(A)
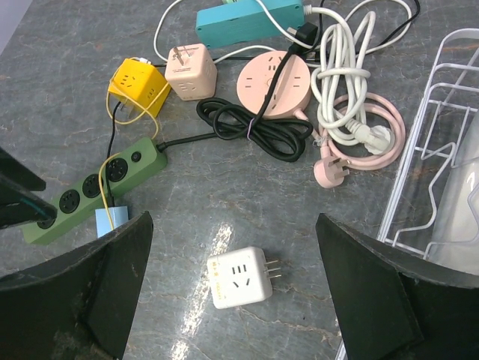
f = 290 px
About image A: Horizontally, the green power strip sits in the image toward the left.
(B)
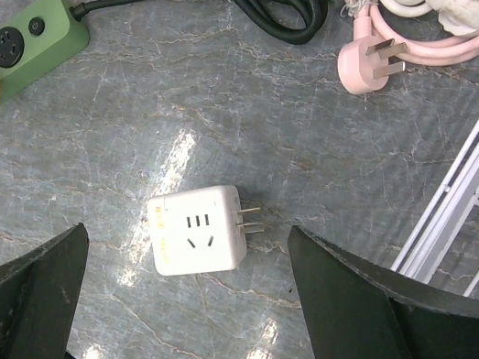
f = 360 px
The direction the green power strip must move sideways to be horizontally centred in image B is right.
